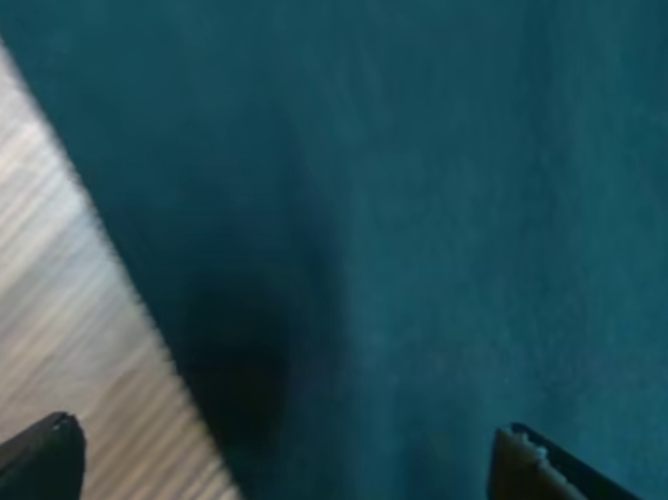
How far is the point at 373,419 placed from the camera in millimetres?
157

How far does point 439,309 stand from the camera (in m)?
0.162

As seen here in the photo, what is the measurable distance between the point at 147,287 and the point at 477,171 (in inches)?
3.95

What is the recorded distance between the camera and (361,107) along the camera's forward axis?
0.541 feet

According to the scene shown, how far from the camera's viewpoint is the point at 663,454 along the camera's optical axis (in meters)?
0.166

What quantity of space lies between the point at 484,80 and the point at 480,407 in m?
0.095

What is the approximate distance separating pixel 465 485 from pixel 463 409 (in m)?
0.021

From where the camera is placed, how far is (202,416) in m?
0.152

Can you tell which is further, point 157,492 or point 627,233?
point 627,233

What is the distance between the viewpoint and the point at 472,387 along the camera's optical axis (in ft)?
0.528

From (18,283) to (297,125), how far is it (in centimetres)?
9.1

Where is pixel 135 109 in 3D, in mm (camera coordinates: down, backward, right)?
(-40, -157, -57)

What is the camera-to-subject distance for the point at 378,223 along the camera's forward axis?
16.2 cm

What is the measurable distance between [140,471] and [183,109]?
0.102 meters

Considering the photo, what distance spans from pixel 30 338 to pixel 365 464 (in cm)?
9.9

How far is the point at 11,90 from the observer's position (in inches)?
6.08

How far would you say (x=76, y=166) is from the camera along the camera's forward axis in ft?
0.505

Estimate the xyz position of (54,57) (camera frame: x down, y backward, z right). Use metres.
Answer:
(-0.056, -0.156, -0.081)

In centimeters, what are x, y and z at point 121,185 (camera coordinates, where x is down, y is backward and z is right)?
(-1.8, -15.4, -6.0)

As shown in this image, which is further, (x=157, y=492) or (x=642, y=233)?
(x=642, y=233)
